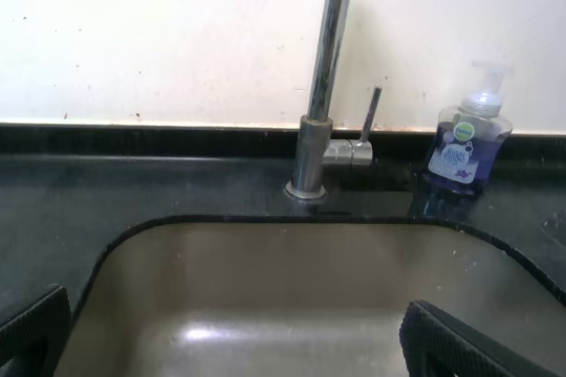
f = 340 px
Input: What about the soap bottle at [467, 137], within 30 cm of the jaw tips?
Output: no
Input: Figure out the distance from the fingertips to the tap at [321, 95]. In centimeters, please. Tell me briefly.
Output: Measured at the fingertips, my distance to the tap at [321, 95] is 31.6 cm.
